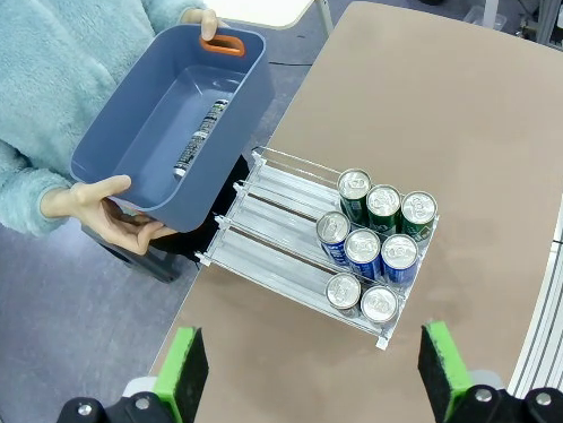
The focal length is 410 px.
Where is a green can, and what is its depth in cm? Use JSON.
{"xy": [383, 197], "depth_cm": 59.2}
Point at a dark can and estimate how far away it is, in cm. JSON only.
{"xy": [332, 225], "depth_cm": 59.3}
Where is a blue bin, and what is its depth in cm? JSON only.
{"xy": [149, 118], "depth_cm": 61.5}
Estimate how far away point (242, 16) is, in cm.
104.1
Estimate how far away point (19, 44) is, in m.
0.429
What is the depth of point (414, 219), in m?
0.569
